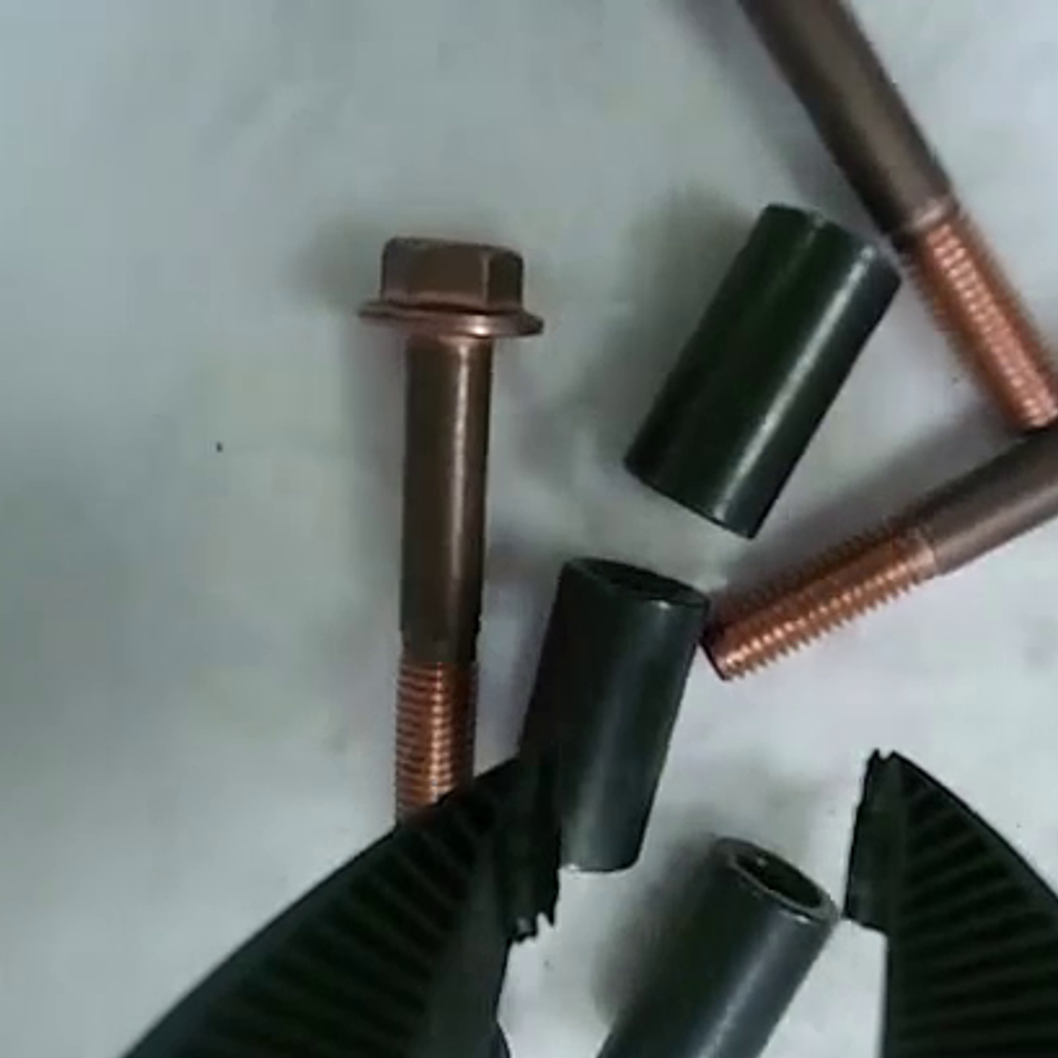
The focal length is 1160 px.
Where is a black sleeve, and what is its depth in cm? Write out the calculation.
Pixel: (720, 989)
Endpoints: (656, 962), (774, 1026)
Size in pixels = √((774 − 656)² + (1026 − 962)²) = 134 px
Real size ≈ 1.6 cm
Depth = focal length × real size / size in pixels = 1160 × 1.6 / 134 = 13.9 cm
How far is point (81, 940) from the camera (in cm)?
14.3
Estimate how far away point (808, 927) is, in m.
0.134
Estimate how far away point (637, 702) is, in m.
0.129
